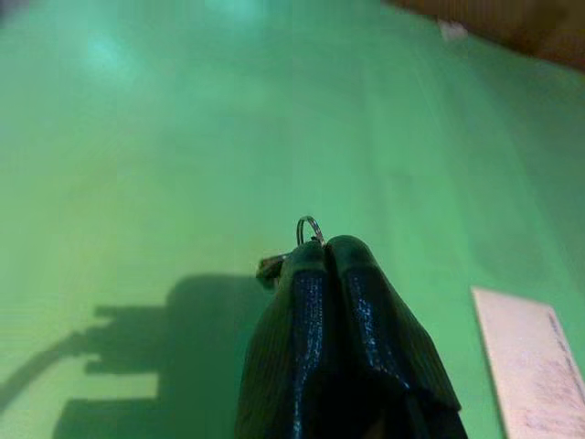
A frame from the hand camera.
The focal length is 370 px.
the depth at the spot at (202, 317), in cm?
14.2

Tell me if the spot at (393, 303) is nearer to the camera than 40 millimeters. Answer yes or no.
no

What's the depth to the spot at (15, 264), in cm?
13.3

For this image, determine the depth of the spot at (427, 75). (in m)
0.331

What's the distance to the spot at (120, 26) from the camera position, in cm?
23.5

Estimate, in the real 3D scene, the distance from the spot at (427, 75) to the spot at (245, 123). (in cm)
20.2

